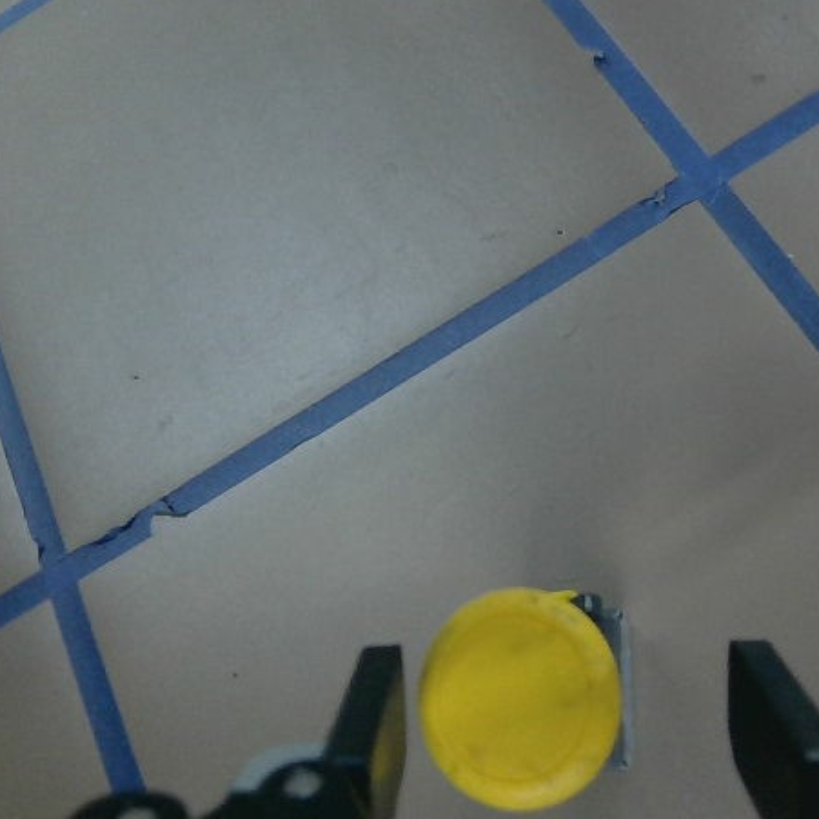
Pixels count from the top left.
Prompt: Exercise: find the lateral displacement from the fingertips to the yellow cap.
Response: left 0.3 inches

